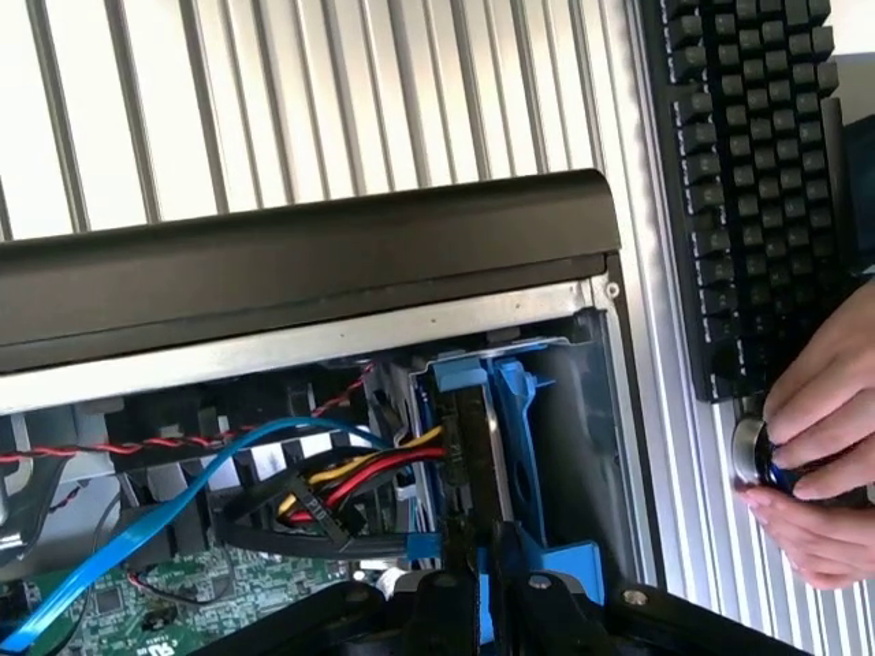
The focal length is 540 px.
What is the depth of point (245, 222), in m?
0.159
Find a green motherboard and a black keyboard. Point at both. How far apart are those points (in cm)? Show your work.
Green motherboard: at (129, 622), depth ≈ 29.0 cm
Black keyboard: at (743, 71), depth ≈ 34.2 cm
Offset in the image plane ≈ 48.9 cm
Depth offset = 34.2 - 29.0 = 5.2 cm
Distance = √(offset in the image plane² + depth offset²) = √(48.9² + 5.2²) = 49.2 cm
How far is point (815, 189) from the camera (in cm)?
35.3
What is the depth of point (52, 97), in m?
0.299
